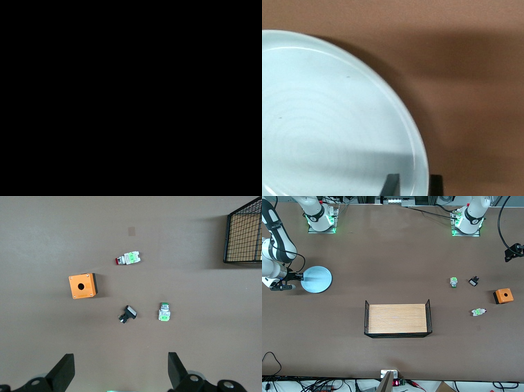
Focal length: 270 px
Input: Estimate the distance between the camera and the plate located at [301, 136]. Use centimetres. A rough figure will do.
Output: About 19 centimeters from the camera.
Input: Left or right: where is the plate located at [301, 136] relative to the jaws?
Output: Left, no doubt.
